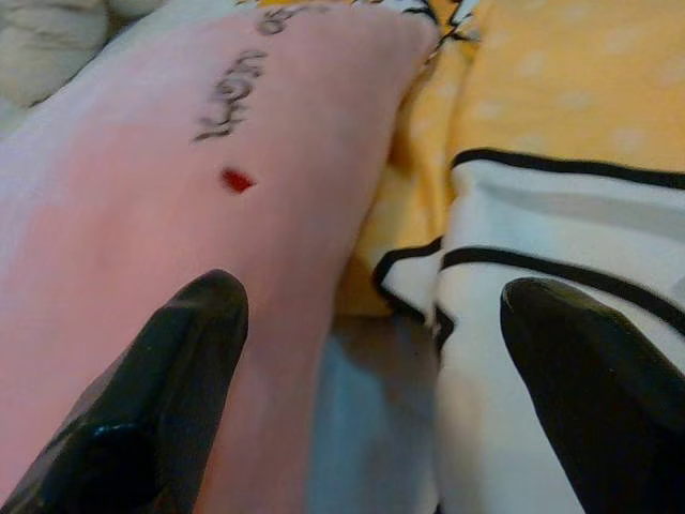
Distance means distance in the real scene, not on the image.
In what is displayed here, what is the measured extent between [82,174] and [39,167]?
0.062 ft

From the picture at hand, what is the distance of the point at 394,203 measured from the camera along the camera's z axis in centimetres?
19.5

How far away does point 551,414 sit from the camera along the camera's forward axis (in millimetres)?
82

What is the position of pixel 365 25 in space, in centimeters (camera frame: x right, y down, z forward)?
(1.3, -11.9, 22.5)

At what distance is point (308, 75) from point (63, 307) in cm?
12.7

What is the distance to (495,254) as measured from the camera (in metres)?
0.144

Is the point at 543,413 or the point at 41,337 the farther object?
the point at 41,337

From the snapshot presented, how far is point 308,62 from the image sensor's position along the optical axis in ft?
0.616

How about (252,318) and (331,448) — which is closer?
(252,318)

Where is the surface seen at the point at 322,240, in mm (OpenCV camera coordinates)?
(-7, -5, 162)

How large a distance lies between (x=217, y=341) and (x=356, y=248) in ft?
0.373

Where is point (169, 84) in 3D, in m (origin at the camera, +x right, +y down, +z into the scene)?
(-0.067, -0.067, 0.168)

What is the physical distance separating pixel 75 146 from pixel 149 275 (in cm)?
6.6

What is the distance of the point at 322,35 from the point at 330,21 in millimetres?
15

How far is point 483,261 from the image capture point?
14.4 centimetres

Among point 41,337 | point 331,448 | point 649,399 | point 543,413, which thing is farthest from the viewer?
point 331,448

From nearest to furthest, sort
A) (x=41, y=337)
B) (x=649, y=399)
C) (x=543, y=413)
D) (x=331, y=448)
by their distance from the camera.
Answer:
(x=649, y=399) < (x=543, y=413) < (x=41, y=337) < (x=331, y=448)

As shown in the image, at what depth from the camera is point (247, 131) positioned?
6.09 inches

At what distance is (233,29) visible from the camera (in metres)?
0.197

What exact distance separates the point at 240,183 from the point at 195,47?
0.087m

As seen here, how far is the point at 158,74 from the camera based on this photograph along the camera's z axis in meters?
0.174

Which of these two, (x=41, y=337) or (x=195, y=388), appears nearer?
(x=195, y=388)

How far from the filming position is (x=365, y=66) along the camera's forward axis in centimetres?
21.1
